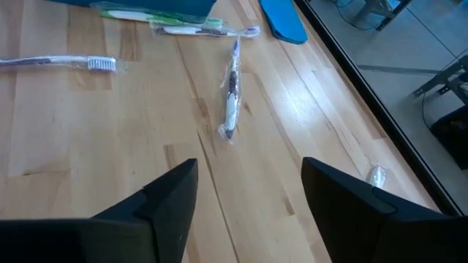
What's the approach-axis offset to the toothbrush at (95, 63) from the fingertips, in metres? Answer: 0.192 m.
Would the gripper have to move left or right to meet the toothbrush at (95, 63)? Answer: Left.
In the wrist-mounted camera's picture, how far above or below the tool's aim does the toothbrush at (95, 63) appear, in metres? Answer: 0.031 m up.
